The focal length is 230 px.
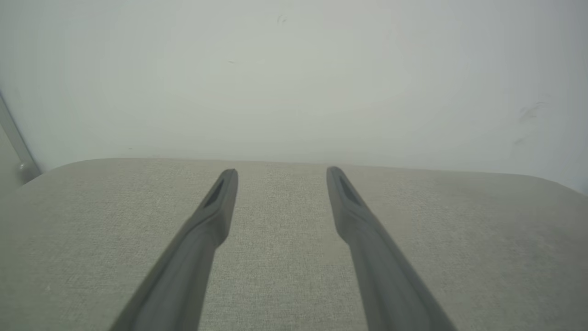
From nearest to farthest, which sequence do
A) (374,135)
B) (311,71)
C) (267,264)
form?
(267,264), (311,71), (374,135)

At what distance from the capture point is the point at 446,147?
2.152 feet

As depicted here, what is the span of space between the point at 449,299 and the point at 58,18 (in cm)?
82.2

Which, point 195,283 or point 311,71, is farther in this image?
point 311,71

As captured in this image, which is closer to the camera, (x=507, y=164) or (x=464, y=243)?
(x=464, y=243)

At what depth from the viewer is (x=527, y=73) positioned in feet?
1.865

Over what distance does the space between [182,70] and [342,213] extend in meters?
0.557

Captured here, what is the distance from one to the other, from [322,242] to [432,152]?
1.824 ft

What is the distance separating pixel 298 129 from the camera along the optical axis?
1.957 ft

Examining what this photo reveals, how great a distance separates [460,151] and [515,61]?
26.6 cm

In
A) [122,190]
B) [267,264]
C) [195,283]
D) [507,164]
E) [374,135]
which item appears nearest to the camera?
[195,283]

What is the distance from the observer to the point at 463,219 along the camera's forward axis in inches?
12.74

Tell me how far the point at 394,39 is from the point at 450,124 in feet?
0.971

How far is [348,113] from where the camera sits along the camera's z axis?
1.920 feet

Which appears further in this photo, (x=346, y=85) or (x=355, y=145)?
(x=355, y=145)

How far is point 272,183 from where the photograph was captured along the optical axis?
37.5cm

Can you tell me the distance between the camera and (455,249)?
271mm

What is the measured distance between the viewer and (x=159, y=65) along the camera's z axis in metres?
0.505

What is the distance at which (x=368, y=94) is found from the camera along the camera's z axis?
1.857 feet

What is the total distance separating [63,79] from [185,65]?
298 mm

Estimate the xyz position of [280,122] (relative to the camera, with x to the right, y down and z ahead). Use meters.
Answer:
(-0.032, -0.088, 0.585)

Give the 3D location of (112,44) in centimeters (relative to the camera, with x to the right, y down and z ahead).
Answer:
(-39.7, -24.7, 47.9)

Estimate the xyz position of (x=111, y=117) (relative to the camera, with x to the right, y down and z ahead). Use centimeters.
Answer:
(-45.7, -9.9, 55.5)
